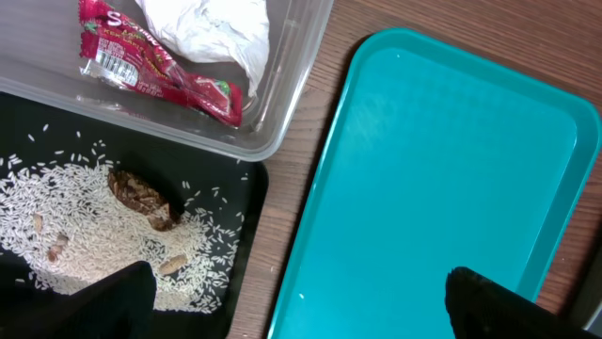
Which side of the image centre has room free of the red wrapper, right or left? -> right
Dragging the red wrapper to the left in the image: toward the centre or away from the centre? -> away from the centre
